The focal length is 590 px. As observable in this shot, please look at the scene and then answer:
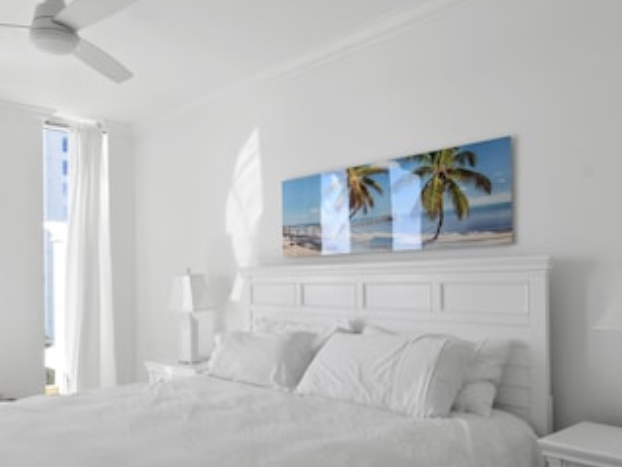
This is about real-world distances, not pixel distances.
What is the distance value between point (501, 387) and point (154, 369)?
254 centimetres

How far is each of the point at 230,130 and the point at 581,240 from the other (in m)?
2.57

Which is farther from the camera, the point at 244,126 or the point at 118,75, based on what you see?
the point at 244,126

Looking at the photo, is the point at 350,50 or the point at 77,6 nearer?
the point at 77,6

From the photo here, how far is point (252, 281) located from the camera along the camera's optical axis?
410cm

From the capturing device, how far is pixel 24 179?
4.61m

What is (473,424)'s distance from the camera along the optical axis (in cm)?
244

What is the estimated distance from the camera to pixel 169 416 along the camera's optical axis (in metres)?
2.40

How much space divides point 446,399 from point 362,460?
0.76m

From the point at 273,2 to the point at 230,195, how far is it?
5.26 feet

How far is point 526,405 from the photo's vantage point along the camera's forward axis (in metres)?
2.79

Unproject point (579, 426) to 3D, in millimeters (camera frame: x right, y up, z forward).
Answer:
(1095, -811, 2559)

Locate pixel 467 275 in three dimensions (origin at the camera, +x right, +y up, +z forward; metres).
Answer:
(0.76, -0.22, 3.06)

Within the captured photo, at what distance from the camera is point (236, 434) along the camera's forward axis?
2.13 metres

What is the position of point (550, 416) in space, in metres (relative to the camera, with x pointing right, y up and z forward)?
(1.06, -0.83, 2.76)

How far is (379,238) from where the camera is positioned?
11.5 feet

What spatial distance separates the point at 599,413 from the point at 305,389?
1300mm

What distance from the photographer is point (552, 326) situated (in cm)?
287

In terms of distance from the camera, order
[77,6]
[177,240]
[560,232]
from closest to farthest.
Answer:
[77,6] → [560,232] → [177,240]

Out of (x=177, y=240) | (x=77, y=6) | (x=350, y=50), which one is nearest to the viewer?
(x=77, y=6)

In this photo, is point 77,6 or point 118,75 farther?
point 118,75

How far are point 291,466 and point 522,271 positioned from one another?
1.59 meters

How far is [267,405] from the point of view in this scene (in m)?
2.63
